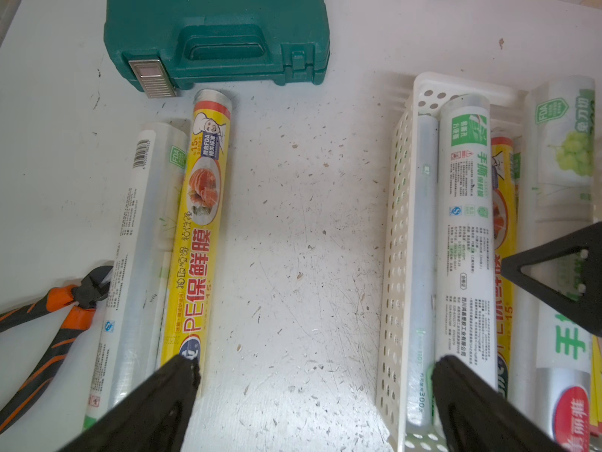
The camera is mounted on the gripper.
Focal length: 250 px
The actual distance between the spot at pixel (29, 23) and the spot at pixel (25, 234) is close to 25.7 centimeters.
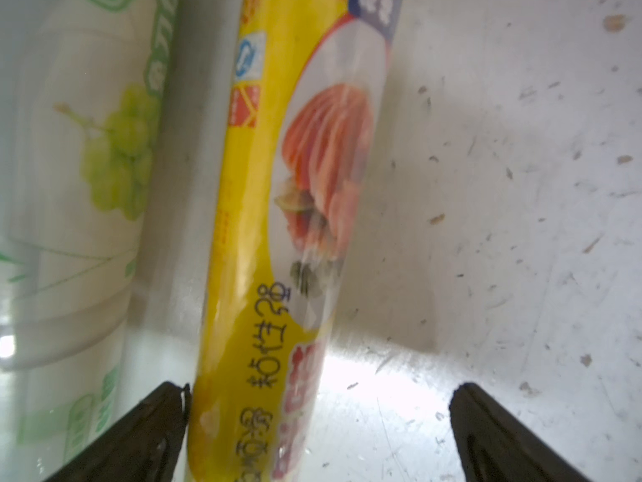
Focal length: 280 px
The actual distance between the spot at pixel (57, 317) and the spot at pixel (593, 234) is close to 16.8 centimeters.
